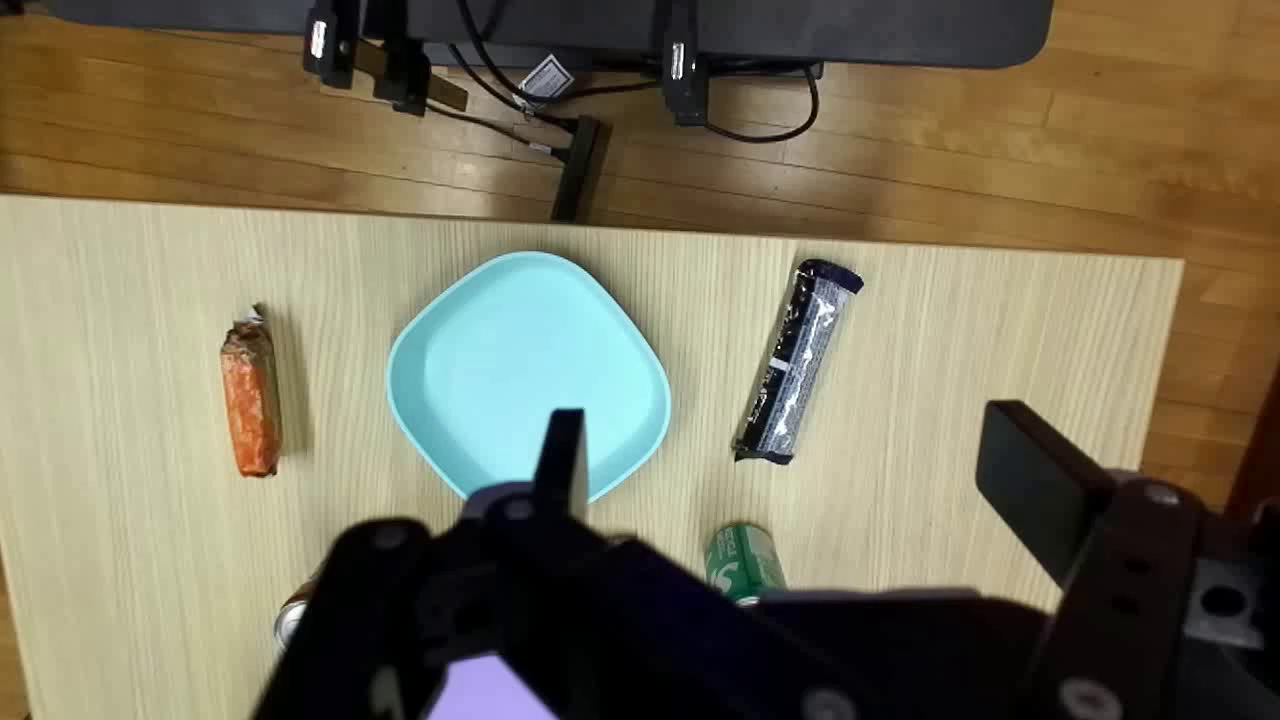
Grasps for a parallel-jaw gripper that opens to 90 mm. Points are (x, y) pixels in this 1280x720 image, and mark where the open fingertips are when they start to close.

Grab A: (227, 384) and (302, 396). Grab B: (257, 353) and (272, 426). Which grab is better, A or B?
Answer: A

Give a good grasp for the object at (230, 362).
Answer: [[216, 371], [310, 386]]

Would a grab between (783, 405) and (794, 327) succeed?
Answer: No

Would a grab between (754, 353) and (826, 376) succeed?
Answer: Yes

